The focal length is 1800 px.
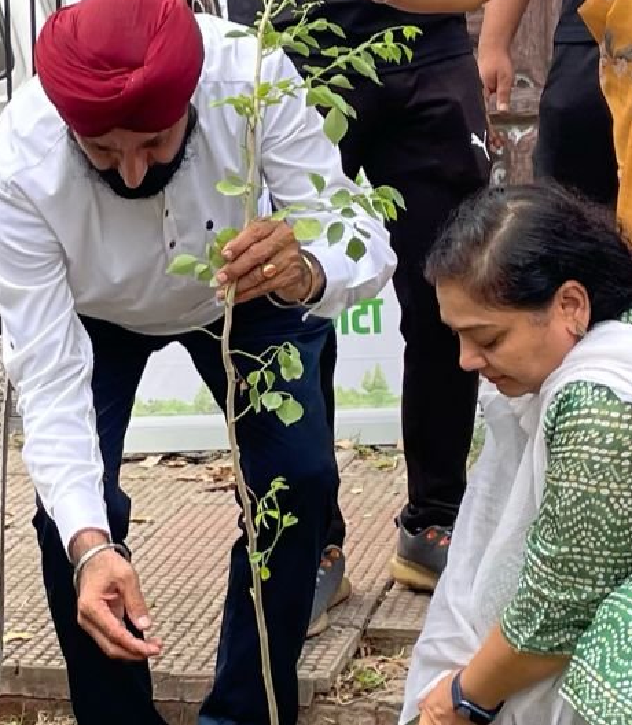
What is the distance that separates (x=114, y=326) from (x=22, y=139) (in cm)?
39

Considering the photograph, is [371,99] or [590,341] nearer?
[590,341]

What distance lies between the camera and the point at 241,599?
2.99 metres

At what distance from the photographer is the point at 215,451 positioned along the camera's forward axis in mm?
4960

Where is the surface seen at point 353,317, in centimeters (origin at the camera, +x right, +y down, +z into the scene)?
(10, -12, 478)

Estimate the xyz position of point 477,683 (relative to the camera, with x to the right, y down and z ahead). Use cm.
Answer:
(22, 44, 248)

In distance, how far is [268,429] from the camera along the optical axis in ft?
9.73

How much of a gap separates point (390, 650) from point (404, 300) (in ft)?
2.25

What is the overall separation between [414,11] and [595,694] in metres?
1.17

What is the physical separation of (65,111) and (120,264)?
0.38 metres

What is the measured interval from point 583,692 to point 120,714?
0.93 metres

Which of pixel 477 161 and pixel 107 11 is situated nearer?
pixel 107 11

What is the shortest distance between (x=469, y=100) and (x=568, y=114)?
339mm

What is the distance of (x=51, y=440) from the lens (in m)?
2.78

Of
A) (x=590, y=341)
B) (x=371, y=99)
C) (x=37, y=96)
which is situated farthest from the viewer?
(x=371, y=99)

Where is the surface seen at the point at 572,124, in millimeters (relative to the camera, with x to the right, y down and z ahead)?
(458, -426, 3189)

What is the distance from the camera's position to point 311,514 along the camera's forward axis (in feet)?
9.65

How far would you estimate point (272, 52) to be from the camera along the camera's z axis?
2940 mm

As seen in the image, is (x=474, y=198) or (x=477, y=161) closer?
(x=474, y=198)

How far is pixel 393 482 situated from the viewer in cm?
470

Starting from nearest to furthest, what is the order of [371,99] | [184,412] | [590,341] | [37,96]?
[590,341]
[37,96]
[371,99]
[184,412]

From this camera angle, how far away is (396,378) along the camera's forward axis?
4.89 meters

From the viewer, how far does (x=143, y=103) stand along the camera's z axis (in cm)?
254
